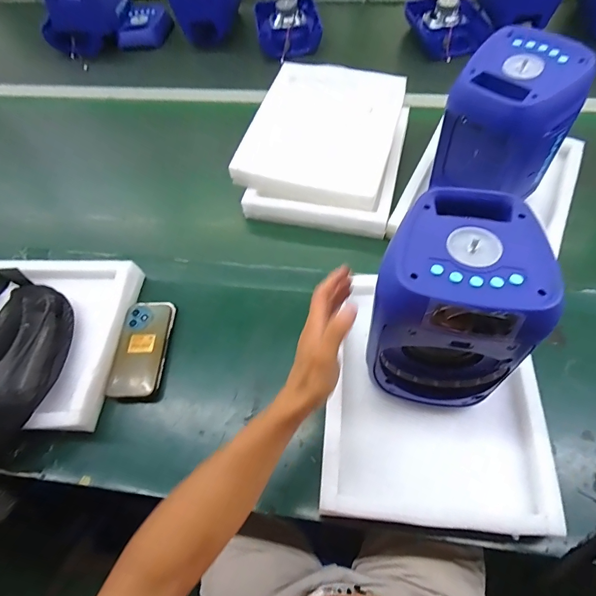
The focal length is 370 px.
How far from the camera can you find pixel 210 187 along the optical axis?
5.233 feet

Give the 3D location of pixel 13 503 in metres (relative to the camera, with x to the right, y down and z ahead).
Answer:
(-0.865, 0.631, 1.149)

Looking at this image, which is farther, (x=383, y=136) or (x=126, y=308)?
(x=383, y=136)

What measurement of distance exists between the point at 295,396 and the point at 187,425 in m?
0.258

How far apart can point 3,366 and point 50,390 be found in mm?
84

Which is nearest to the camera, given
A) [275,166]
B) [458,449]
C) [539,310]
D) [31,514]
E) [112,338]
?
[539,310]

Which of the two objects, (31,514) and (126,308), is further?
(31,514)

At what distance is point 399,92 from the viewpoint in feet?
2.684

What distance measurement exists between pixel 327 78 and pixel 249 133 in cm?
24.3

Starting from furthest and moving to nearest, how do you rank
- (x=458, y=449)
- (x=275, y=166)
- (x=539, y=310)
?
1. (x=275, y=166)
2. (x=458, y=449)
3. (x=539, y=310)

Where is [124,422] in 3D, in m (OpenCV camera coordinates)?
(-0.259, 0.187, 0.562)

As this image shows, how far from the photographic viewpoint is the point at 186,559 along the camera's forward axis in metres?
0.339

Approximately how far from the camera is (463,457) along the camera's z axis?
490 millimetres

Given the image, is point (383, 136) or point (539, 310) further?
point (383, 136)

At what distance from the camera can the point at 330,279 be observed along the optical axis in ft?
1.336

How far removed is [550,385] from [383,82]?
2.296 feet

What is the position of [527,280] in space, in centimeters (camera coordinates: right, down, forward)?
(21.0, -1.5, 33.1)

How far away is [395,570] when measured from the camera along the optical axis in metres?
0.512

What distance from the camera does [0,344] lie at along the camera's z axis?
1.869 ft

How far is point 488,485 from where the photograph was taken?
461 mm

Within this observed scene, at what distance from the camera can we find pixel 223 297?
0.659m

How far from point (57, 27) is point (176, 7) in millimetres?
355

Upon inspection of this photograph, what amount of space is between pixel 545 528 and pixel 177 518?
0.409 m
